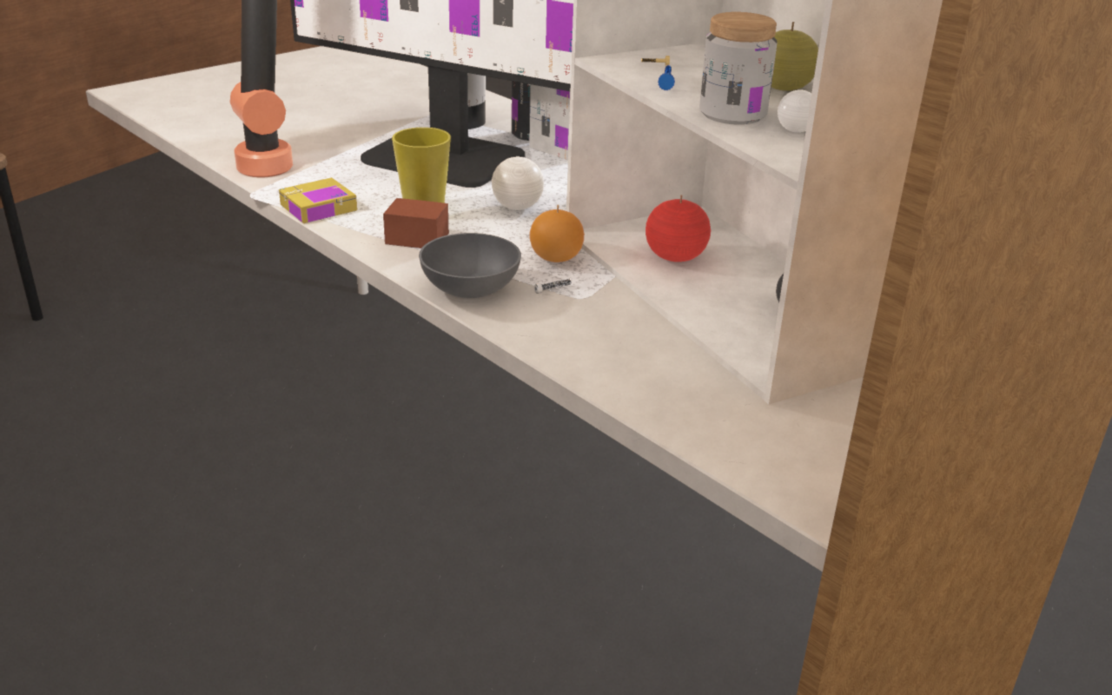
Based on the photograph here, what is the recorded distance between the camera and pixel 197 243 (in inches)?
130.12

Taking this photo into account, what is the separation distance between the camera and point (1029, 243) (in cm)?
88.6

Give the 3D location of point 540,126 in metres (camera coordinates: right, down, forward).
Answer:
(-0.024, -0.352, 1.696)

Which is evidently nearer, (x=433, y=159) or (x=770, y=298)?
(x=770, y=298)

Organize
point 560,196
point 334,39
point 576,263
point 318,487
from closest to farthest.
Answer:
point 576,263, point 560,196, point 334,39, point 318,487

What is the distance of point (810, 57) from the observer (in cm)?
118.6

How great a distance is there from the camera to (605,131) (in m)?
1.389

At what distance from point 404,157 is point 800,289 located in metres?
0.616

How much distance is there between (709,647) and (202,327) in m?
1.656

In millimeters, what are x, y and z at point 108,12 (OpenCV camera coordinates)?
(-1518, -1135, 3611)

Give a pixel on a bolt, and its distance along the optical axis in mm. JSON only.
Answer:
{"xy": [666, 79], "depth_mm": 1207}

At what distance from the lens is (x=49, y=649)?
1890 mm

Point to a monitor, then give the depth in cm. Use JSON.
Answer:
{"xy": [450, 54], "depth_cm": 157.9}

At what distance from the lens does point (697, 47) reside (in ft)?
4.509

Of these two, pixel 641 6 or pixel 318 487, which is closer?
pixel 641 6

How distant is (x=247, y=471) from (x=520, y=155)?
1.078m

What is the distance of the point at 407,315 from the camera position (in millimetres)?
2954

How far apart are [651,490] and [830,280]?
132.1 cm

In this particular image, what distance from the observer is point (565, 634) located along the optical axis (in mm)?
1955
